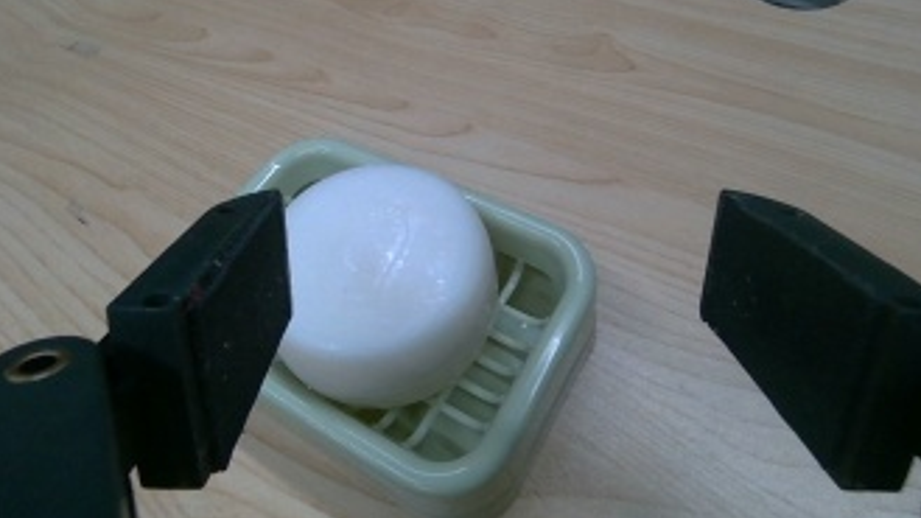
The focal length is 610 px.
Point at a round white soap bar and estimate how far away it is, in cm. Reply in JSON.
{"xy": [387, 242], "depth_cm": 16.0}
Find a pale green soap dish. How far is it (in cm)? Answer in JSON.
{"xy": [440, 449], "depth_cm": 16.0}
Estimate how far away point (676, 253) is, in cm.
20.6
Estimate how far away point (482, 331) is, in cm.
16.2
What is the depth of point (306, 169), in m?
0.217
